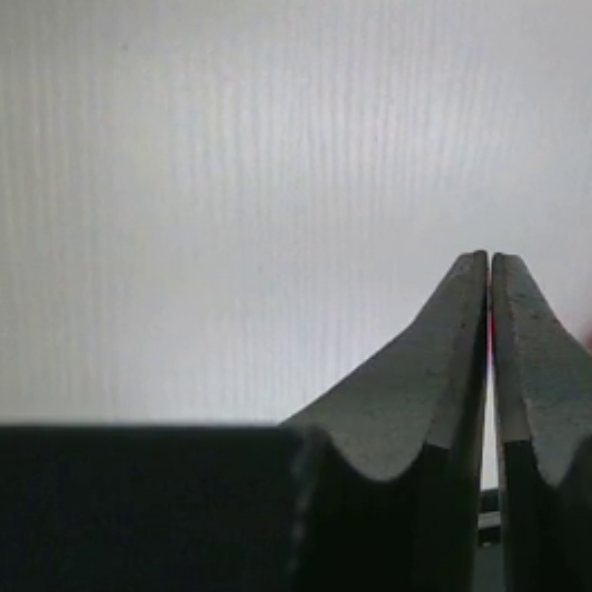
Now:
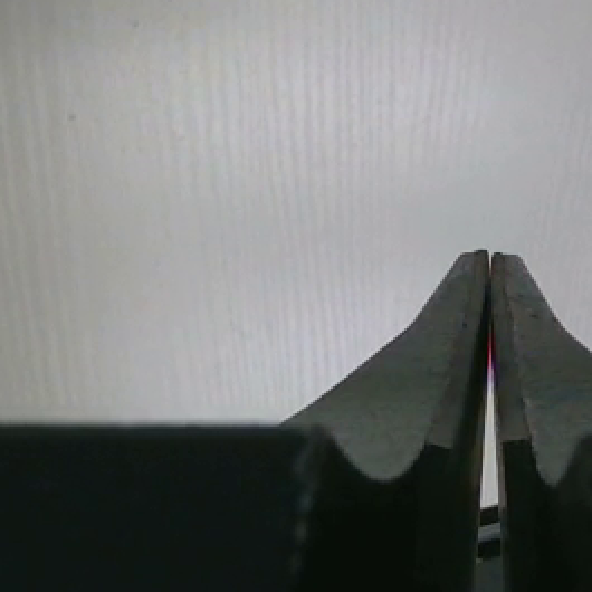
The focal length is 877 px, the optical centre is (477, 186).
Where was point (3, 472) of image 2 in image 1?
on the gripper
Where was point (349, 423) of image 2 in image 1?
on the gripper
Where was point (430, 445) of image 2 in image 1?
on the gripper
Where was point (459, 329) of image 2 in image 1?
on the gripper
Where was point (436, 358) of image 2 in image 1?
on the gripper
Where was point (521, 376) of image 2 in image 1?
on the gripper
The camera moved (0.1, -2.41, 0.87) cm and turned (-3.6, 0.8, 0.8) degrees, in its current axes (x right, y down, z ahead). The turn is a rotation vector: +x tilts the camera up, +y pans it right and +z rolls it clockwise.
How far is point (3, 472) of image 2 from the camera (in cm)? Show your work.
Match in image 1: it moves with the camera, so can't triangulate
Estimated depth ≈ 3.2 cm
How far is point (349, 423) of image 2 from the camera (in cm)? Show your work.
Match in image 1: it moves with the camera, so can't triangulate
Estimated depth ≈ 7.8 cm
